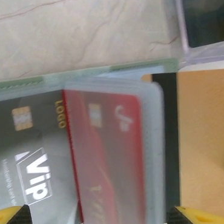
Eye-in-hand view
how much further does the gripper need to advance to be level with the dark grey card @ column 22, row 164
The dark grey card @ column 22, row 164: 35 mm.

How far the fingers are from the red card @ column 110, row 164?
approx 28 mm

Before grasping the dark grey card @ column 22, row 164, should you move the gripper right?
no

